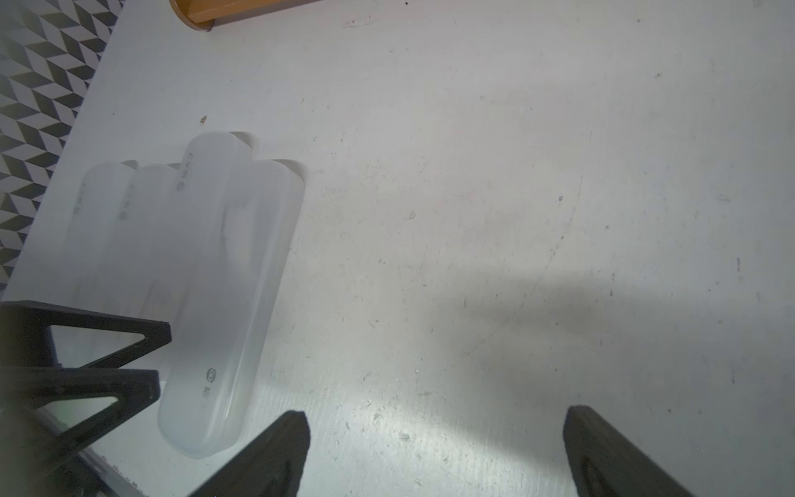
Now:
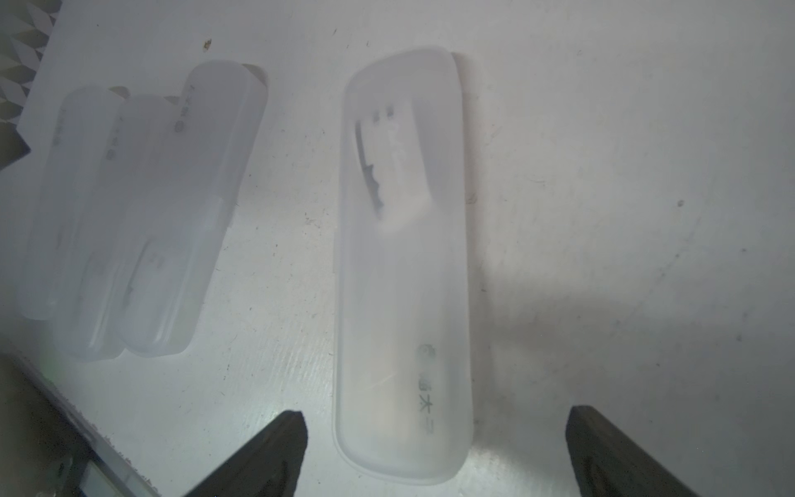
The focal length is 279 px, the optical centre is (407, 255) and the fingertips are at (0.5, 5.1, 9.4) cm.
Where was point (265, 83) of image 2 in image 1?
[250, 145]
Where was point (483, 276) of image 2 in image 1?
[423, 274]
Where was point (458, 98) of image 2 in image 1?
[399, 139]
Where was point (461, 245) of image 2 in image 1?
[406, 252]
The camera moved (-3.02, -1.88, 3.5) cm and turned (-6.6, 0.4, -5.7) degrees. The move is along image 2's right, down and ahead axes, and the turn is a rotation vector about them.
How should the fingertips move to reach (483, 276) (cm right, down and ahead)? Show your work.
Match in image 1: (423, 274)
Lens distortion: small
With the camera's turn undone = (423, 274) rotated by (6.6, -0.4, 5.7) degrees = (421, 243)
Parallax in x = 421 − 483 = -62 px
Pixels from centre = 421 − 407 = 14 px
Depth = (focal length × move right − pixels from centre × move ahead) ÷ parallax = (279 × (-3.02) − 14 × 3.5) ÷ (-62) = (-842.58 − 49) ÷ (-62) = -891.58 ÷ (-62) = 14.4 cm
Right of the camera = (x − centre x) × depth ÷ focal length = (483 − 407) × 14.4 ÷ 279 = 3.9 cm
Down from the camera = (y − centre y) × depth ÷ focal length = (276 − 255) × 14.4 ÷ 279 = 1.1 cm
From the fingertips = (right, down, depth) − fingertips = (3.9, 1.1, 14.4) − (0.5, 5.1, 9.4) = (3.4, -4.0, 5.0) cm
If I closed now, would that point be between the fingertips? no
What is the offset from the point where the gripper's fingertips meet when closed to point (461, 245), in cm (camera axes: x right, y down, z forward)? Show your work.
Match in image 1: (406, 252)
Lens distortion: small
With the camera's turn undone = (406, 252) rotated by (6.6, -0.4, 5.7) degrees = (406, 220)
Parallax in x = 406 − 461 = -55 px
Pixels from centre = 406 − 407 = -1 px
Depth = (focal length × move right − pixels from centre × move ahead) ÷ parallax = (279 × (-3.02) − (-1) × 3.5) ÷ (-55) = (-842.58 − (-3.5)) ÷ (-55) = -839.08 ÷ (-55) = 15.3 cm
Right of the camera = (x − centre x) × depth ÷ focal length = (461 − 407) × 15.3 ÷ 279 = 3.0 cm
Down from the camera = (y − centre y) × depth ÷ focal length = (245 − 255) × 15.3 ÷ 279 = -0.5 cm
From the fingertips = (right, down, depth) − fingertips = (3.0, -0.5, 15.3) − (0.5, 5.1, 9.4) = (2.5, -5.6, 5.9) cm
If I closed now, would that point be between the fingertips? no
